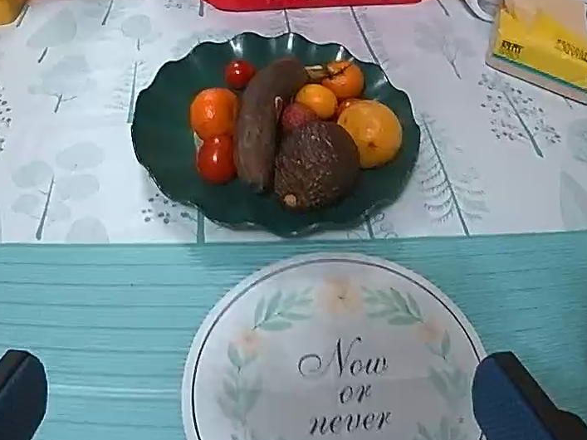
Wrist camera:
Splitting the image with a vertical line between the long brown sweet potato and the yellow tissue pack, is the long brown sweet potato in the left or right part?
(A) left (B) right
A
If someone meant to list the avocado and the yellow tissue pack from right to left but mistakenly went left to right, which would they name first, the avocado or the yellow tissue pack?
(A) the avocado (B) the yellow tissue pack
A
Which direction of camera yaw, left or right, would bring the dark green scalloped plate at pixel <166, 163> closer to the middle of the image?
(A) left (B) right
A
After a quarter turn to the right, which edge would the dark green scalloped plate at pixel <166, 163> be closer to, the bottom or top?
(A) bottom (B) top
B
